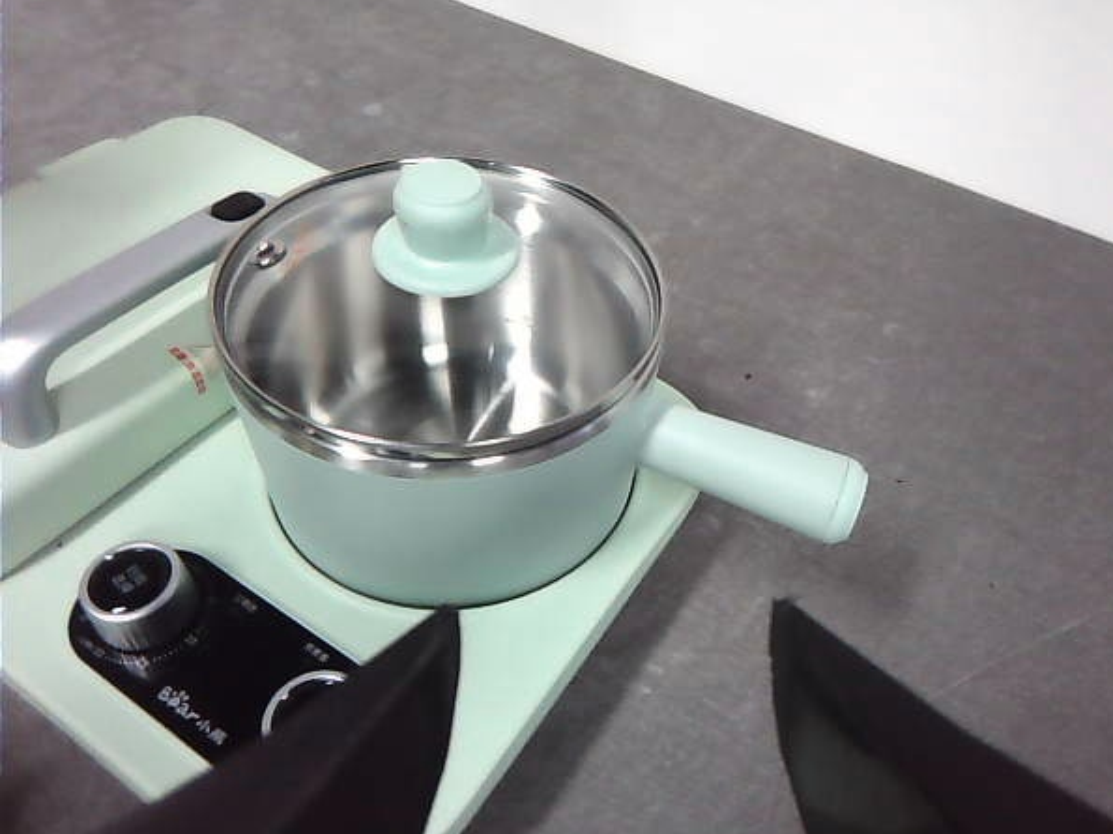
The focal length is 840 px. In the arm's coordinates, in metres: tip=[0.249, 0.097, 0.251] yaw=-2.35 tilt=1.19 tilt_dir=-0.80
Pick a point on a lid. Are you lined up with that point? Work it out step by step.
Lid: at (434, 311)
Spot straight below the gripper: below the image
Gap right in the image ≈ -0.058 m
Gap up in the image ≈ 0.168 m
Image right, in the arm's axes = (cos(yaw), sin(yaw)) = (cos(-2.35), sin(-2.35)) = (-0.703, -0.711)
Image up, in the arm's axes = (-sin(yaw), cos(yaw)) = (0.711, -0.703)
Move = gap right × image right + gap up × image up = -0.058 × (-0.703, -0.711) + 0.168 × (0.711, -0.703) = (0.160, -0.077) m
Target = tip + move = (0.249, 0.097) + (0.160, -0.077) = (0.409, 0.020) m
Length of the move = √(0.160² + (-0.077)²) = 0.178 m
Lined up (within 0.02 m)? 0.178 ≥ 0.02, so no
